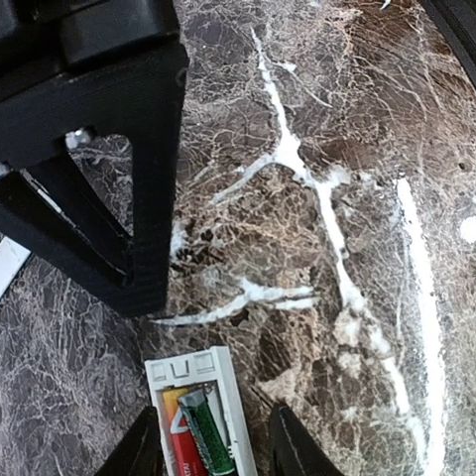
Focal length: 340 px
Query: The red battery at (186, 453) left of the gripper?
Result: yes
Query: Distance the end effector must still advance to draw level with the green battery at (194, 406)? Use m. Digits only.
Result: 0.014
